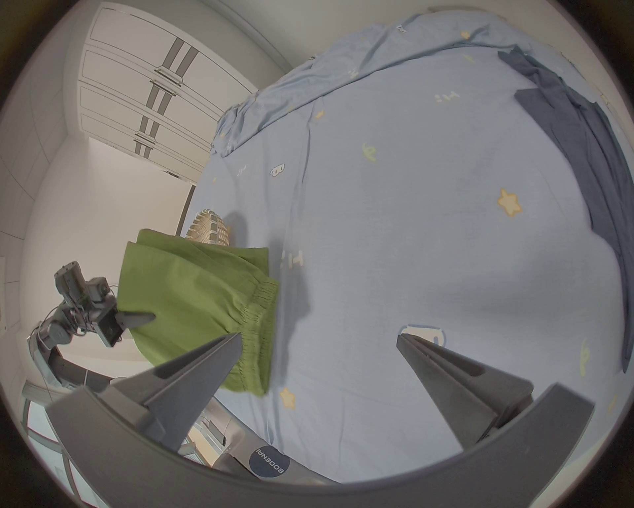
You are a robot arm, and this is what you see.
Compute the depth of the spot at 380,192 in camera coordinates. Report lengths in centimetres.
23.7 cm
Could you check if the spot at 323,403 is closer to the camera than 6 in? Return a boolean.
false
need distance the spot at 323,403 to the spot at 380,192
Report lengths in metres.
0.324 m
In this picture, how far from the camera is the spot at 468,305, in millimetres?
145 mm
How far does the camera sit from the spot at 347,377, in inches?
7.7 in
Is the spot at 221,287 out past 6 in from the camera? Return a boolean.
true
